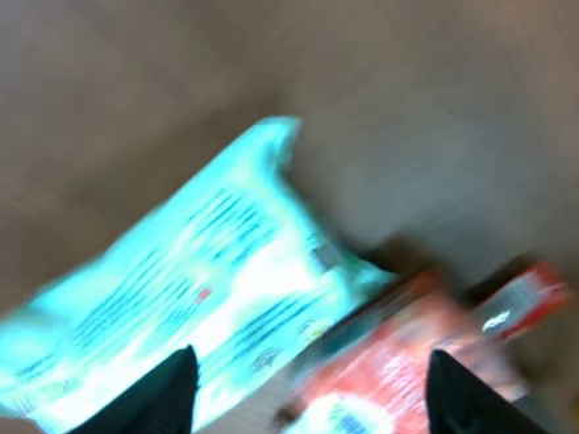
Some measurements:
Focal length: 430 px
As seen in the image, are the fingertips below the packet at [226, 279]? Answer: Yes.
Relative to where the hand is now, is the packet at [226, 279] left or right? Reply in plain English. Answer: Measured against the claw, the packet at [226, 279] lies left.
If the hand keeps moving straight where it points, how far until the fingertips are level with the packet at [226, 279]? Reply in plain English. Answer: Along the tool axis, the packet at [226, 279] sits beyond the tool tip by 5.2 centimeters.
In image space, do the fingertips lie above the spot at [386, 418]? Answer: Yes.
